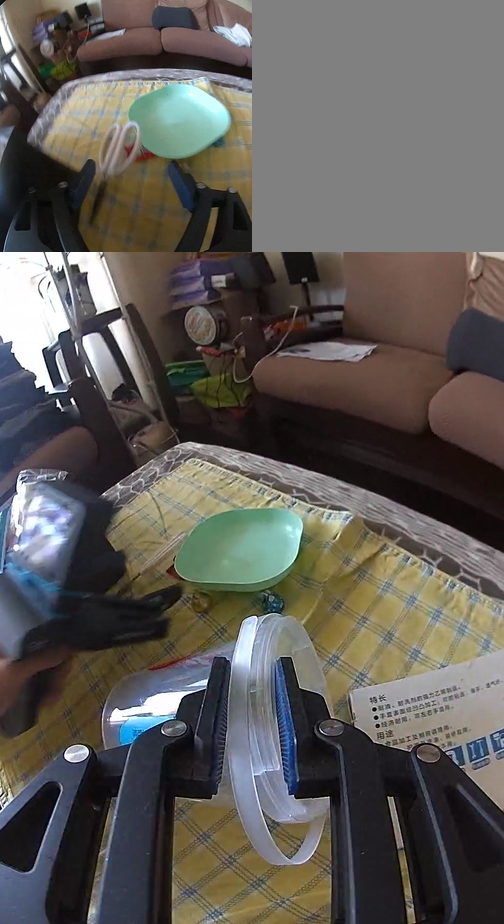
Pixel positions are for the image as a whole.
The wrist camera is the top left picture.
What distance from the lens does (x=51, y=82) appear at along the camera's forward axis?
106.5 centimetres

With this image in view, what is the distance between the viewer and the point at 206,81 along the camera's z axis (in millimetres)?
185

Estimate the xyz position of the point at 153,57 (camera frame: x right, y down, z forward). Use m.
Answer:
(0.170, -0.445, 0.666)

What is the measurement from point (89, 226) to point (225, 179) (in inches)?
7.20

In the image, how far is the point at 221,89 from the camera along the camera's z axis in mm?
191

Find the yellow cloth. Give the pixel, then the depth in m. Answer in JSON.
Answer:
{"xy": [153, 194], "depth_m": 0.119}

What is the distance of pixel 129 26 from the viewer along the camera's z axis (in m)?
0.884

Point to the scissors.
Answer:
[118,147]

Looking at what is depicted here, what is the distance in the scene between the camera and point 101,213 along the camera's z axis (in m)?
0.115

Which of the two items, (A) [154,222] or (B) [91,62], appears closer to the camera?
(A) [154,222]

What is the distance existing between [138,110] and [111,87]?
0.121 metres

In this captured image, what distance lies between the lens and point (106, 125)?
197 mm

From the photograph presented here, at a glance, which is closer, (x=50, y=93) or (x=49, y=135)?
(x=49, y=135)

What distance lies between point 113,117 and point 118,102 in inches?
1.44

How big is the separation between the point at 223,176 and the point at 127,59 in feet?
2.681

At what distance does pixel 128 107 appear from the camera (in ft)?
0.691

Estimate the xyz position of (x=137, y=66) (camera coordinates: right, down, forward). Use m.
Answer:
(0.077, -0.412, 0.754)

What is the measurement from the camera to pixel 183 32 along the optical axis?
55.3 centimetres

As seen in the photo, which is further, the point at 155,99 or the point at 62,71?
the point at 62,71
